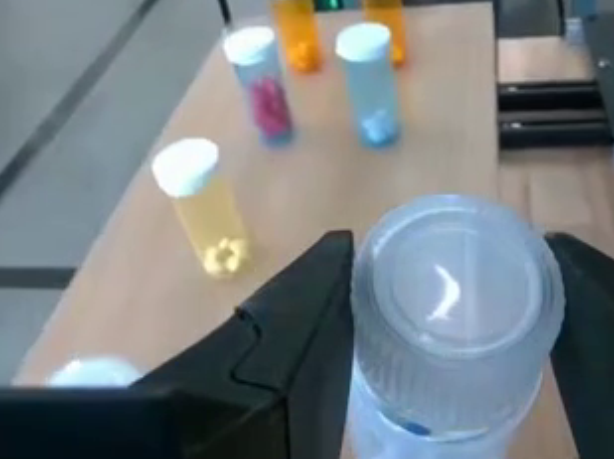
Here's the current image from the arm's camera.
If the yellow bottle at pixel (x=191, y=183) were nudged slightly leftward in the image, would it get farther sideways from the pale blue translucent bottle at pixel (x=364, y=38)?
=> Yes.
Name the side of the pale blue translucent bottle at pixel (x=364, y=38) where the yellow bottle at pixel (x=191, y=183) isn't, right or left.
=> Right.
